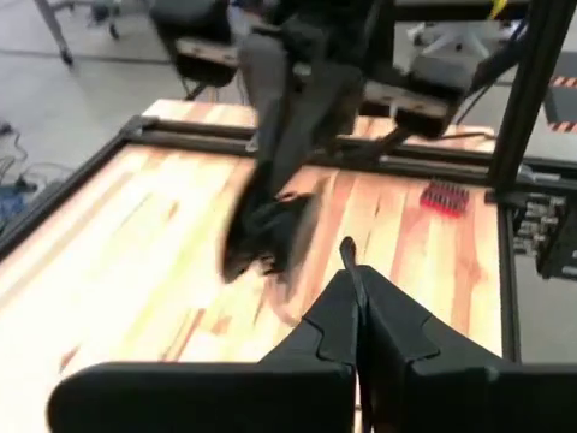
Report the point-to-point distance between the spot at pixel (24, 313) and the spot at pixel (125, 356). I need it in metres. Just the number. 0.179
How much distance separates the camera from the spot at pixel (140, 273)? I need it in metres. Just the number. 0.577
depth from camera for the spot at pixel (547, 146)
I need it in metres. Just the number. 1.838
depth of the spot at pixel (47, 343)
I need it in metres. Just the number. 0.511
